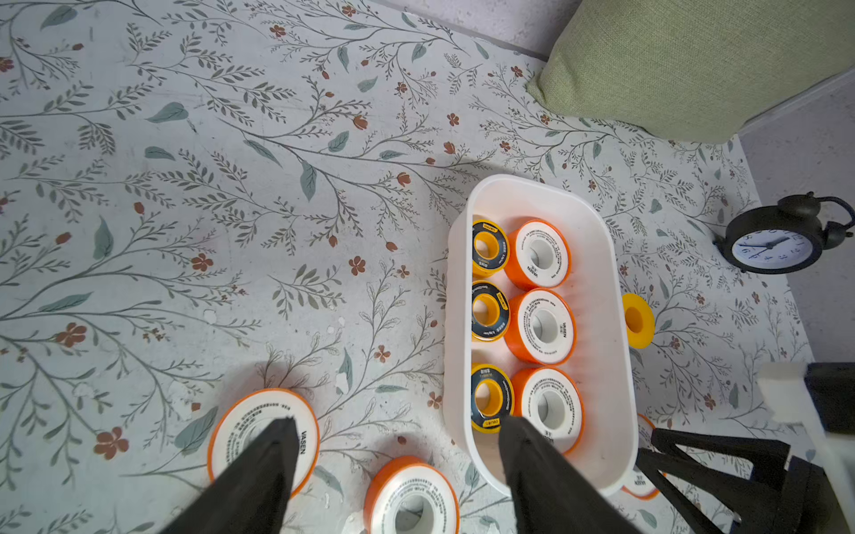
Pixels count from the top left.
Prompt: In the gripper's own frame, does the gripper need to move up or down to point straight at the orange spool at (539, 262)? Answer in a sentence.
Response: To aim directly at the orange spool at (539, 262), the end effector must shift, in its own frame, down.

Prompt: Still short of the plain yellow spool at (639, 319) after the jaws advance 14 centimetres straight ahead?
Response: Yes.

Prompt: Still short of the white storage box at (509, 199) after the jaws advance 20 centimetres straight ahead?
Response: Yes.

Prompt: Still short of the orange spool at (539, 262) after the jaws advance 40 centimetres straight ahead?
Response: No.

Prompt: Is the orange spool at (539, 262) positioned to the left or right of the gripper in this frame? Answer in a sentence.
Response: Relative to the end effector, the orange spool at (539, 262) falls on the right.

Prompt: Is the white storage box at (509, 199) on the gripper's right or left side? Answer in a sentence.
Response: In the photo, the white storage box at (509, 199) is found to the right of the gripper.

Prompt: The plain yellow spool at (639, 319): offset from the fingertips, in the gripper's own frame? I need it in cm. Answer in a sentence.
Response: The fingertips will meet the plain yellow spool at (639, 319) after a gripper-frame move of 26 centimetres right, 12 centimetres down and 21 centimetres forward.

